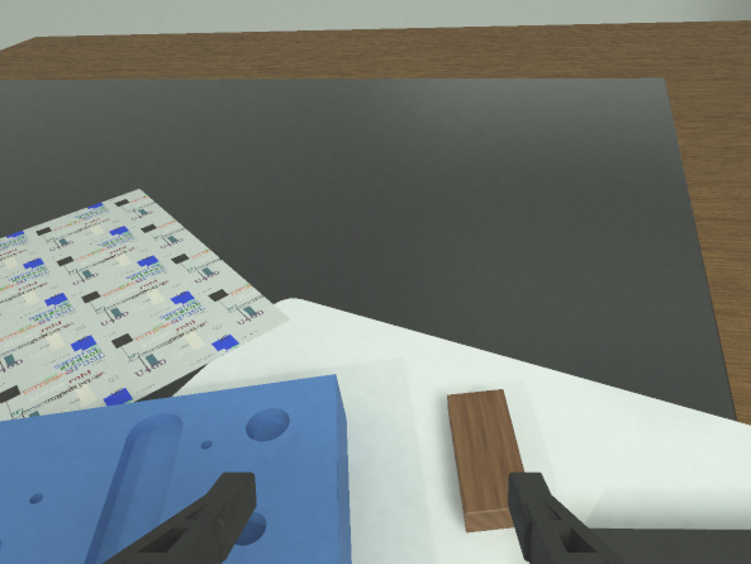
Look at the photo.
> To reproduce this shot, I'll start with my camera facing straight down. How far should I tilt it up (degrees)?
55°
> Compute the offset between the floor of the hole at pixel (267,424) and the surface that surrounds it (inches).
0.5 in
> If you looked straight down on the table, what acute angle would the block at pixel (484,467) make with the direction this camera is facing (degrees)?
4°
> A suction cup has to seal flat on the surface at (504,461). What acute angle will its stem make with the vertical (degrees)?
0°
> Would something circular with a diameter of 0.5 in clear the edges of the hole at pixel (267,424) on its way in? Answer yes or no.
yes
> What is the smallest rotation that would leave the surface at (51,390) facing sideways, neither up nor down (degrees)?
90°
